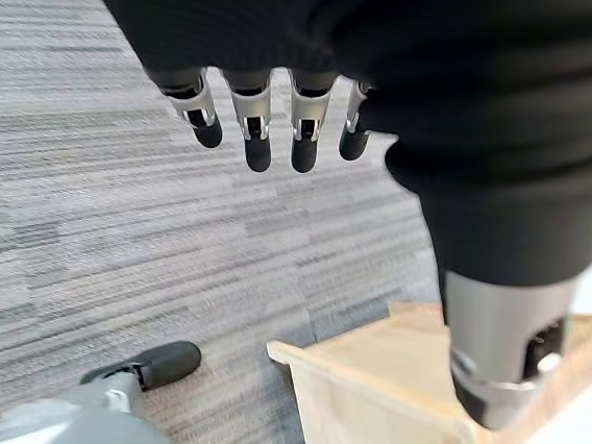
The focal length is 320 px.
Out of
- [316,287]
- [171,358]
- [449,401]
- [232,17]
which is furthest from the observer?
[316,287]

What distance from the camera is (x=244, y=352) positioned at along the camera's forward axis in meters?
0.578

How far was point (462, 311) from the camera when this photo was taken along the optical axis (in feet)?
0.224

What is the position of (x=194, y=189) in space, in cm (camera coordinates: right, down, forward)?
(-19.0, -6.1, 60.2)

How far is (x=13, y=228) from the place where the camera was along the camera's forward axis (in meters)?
0.485

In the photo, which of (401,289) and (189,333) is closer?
(189,333)

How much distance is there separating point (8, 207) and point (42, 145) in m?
0.114

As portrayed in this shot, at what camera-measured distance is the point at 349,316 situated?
700 millimetres

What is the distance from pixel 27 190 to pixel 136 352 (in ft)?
1.014

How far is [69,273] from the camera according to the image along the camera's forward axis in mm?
499

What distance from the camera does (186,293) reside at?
0.558m

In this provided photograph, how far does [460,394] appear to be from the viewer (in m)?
0.085

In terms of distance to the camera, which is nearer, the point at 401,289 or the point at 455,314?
the point at 455,314

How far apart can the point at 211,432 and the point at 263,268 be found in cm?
29.1

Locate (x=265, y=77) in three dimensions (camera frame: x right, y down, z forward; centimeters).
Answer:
(-1.2, -5.4, 12.3)

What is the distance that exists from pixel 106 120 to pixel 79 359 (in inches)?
15.74

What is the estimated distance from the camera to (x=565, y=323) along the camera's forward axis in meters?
0.063
